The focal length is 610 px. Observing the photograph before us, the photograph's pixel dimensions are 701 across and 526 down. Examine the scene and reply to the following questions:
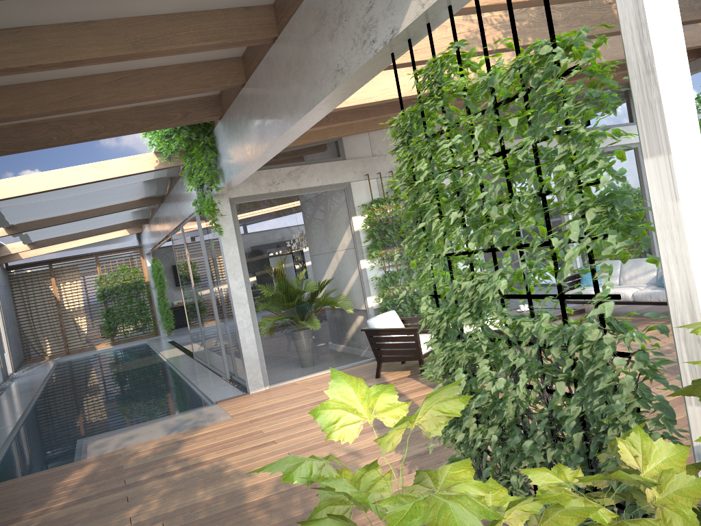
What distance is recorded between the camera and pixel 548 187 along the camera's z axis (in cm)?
248

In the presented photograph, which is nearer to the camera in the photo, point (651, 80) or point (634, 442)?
point (634, 442)

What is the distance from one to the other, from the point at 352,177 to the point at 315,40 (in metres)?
4.88

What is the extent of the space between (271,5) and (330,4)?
3.92 feet

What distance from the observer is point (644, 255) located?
11.2 metres

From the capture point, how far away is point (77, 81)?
523 centimetres

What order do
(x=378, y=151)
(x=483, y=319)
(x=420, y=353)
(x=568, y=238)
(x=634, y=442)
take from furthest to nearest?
1. (x=378, y=151)
2. (x=420, y=353)
3. (x=483, y=319)
4. (x=568, y=238)
5. (x=634, y=442)

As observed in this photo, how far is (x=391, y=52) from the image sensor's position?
11.1 feet

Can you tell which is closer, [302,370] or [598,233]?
[598,233]

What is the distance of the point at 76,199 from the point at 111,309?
380 inches

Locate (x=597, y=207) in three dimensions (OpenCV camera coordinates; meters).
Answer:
(0.90, -0.20, 2.21)

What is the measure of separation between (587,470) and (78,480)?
4.92m

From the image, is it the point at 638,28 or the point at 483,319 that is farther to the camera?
the point at 483,319

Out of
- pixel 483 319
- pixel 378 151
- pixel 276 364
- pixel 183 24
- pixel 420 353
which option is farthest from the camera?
pixel 378 151

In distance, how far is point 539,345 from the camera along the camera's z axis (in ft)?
8.78

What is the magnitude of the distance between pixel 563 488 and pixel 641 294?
7.83 meters

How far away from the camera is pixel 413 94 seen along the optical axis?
6825 mm

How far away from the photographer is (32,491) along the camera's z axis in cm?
563

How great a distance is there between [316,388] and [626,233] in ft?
19.7

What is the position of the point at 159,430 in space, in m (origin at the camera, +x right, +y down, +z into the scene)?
(-2.23, 1.96, 7.10)

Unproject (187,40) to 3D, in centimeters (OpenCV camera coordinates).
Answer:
(-120, -164, 449)

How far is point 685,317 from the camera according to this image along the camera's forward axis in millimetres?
1926

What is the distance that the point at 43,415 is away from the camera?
994cm
